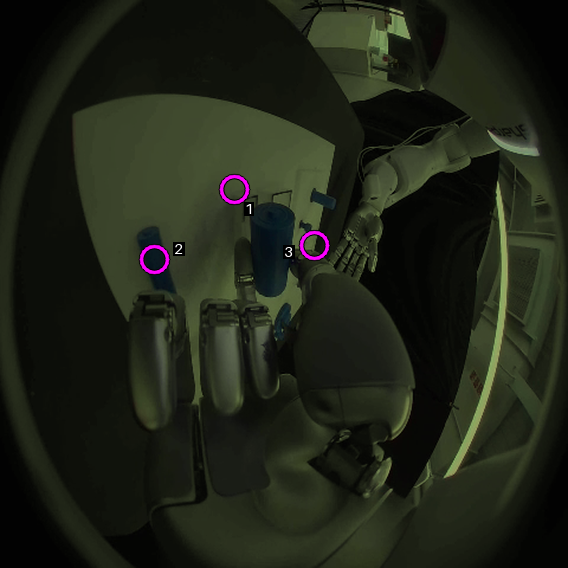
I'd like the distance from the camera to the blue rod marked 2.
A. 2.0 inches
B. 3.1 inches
B.
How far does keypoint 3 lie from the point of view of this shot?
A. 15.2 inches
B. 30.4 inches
A.
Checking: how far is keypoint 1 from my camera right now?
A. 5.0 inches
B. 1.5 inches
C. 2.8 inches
A.
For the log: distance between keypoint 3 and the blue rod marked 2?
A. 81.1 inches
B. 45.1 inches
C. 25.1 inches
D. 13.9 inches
D.
